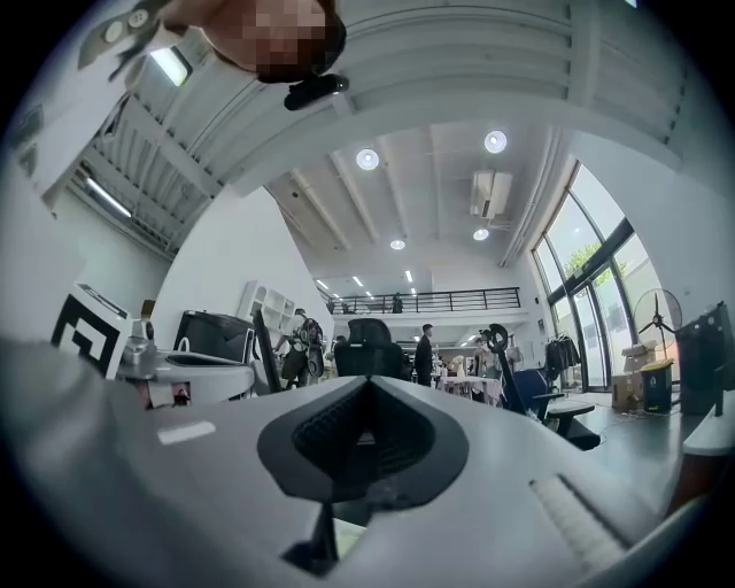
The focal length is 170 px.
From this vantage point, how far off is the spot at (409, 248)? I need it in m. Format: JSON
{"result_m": 6.85}
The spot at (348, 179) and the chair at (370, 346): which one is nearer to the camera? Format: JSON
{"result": "chair at (370, 346)"}
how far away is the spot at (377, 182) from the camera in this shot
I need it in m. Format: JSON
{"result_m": 4.91}
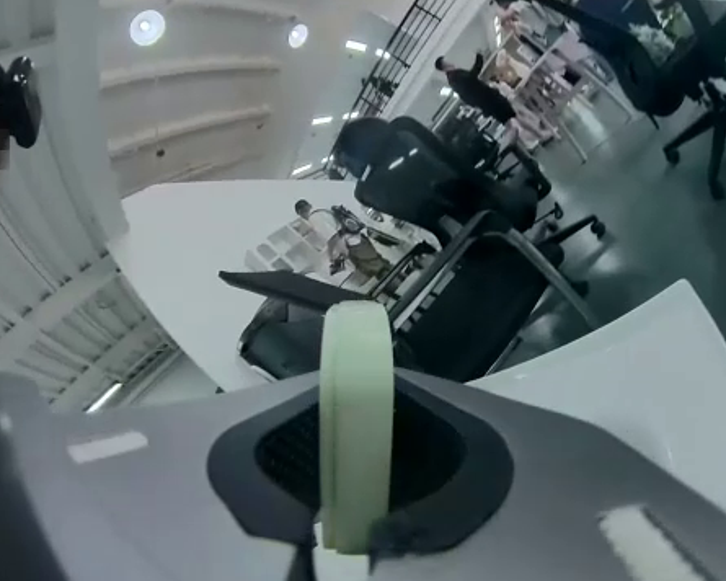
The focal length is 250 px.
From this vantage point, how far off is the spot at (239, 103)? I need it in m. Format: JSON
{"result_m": 4.79}
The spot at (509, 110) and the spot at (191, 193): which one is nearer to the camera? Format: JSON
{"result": "spot at (509, 110)"}
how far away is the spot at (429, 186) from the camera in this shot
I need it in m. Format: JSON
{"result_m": 0.82}
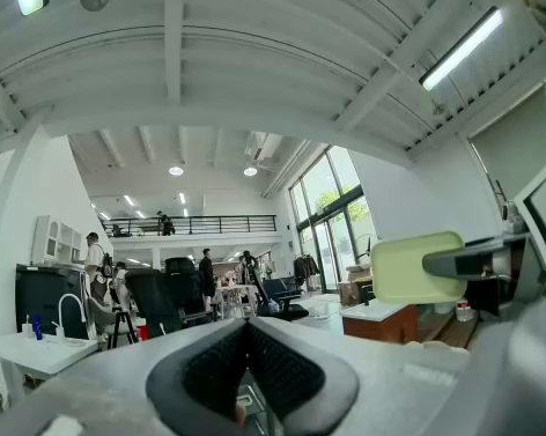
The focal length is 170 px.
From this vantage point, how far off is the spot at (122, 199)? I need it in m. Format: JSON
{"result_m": 5.57}
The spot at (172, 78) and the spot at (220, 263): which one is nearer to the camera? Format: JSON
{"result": "spot at (172, 78)"}
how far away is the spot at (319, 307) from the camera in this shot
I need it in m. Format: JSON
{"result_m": 3.70}
